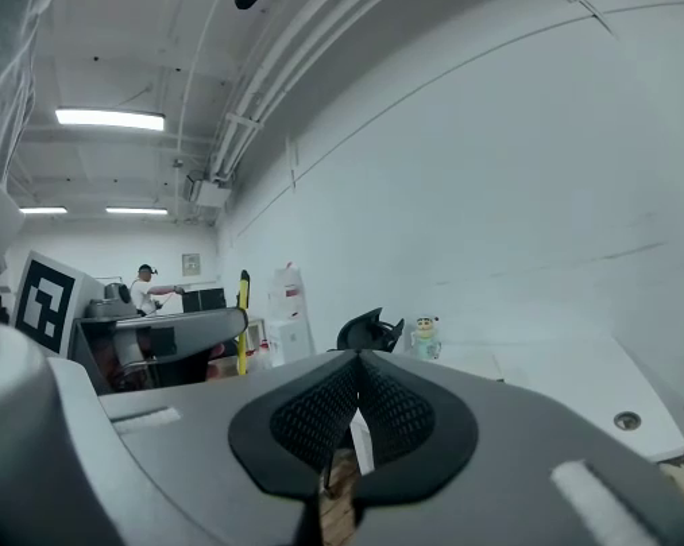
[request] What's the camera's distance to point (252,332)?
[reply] Maybe 278.4 cm.
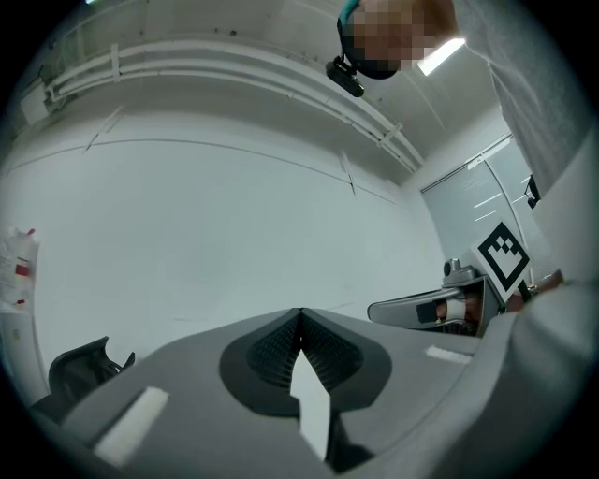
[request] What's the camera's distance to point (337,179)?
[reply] Maybe 130.7 cm.
